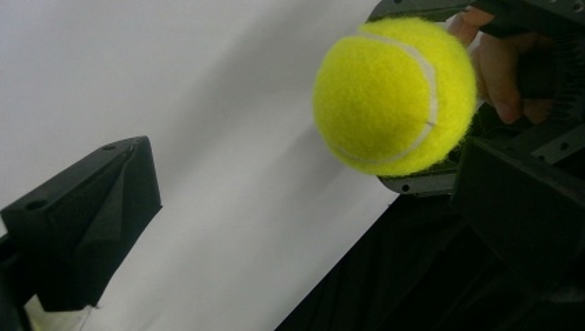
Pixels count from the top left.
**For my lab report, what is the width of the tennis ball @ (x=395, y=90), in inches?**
2.4

